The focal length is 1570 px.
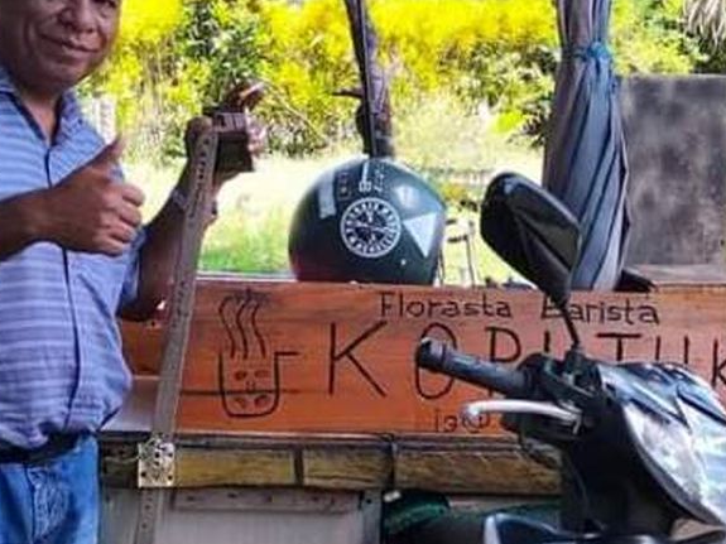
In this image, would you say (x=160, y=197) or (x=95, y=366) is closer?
(x=95, y=366)

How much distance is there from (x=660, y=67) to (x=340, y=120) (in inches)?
134

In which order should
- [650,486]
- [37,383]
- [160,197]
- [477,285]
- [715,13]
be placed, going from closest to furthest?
[650,486], [37,383], [477,285], [160,197], [715,13]

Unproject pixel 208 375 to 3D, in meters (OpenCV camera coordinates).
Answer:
(-0.27, 0.18, 2.76)

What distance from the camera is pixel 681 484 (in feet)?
6.58

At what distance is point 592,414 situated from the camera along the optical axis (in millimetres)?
2067

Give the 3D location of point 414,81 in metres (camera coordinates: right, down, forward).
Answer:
(0.44, -1.59, 13.22)

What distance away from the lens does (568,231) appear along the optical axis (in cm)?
214

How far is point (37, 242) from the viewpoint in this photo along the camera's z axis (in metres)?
2.22

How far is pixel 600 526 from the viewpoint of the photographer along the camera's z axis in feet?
6.90

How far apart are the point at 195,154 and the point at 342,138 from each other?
10576 millimetres

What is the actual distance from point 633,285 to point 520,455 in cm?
47

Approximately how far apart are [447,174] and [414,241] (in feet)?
23.7

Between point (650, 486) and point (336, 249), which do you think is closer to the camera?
point (650, 486)

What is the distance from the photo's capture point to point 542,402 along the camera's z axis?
2110 mm

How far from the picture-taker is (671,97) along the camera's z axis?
3315mm

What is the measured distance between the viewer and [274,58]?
13.4 metres

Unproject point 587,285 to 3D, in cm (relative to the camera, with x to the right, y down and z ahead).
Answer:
(44, 3, 304)

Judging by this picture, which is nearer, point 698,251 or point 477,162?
point 698,251

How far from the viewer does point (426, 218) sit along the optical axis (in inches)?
120

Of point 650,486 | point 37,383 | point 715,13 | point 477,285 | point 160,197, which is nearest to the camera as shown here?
point 650,486

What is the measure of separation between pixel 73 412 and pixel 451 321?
0.68 metres

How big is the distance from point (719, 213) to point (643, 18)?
39.7ft
